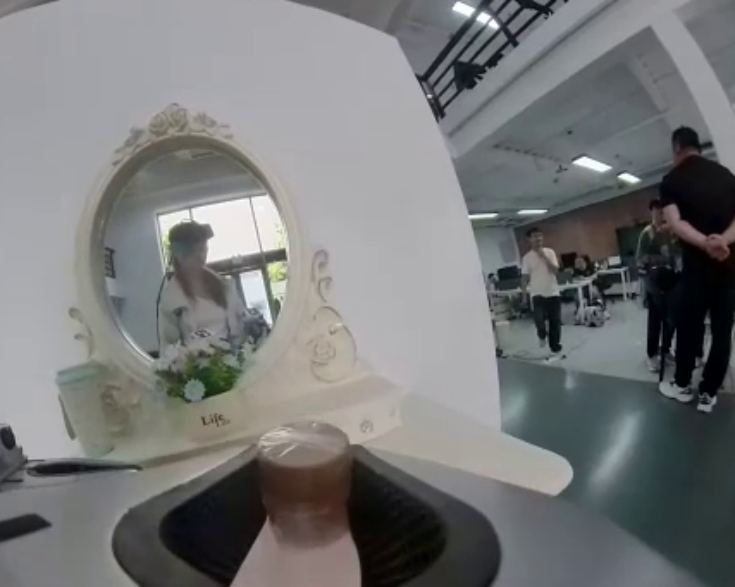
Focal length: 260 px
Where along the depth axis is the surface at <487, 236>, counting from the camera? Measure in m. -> 5.257 meters.
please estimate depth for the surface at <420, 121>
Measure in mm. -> 817 millimeters.
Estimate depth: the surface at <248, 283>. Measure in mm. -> 545 millimeters.
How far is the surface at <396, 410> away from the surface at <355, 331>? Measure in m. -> 0.203 meters.
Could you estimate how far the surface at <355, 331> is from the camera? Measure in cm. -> 61.0 centimeters.
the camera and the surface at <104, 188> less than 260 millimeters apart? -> No.
